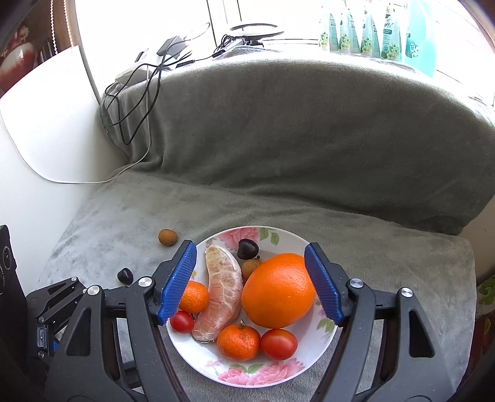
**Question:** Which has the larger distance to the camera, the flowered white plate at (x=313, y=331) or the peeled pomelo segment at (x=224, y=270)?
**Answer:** The peeled pomelo segment

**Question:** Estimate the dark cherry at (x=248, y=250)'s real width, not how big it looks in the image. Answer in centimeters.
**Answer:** About 2 centimeters

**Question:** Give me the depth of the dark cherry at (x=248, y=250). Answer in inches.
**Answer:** About 8 inches

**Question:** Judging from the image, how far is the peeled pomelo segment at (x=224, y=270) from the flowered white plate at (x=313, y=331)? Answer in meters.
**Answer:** About 0.11 meters

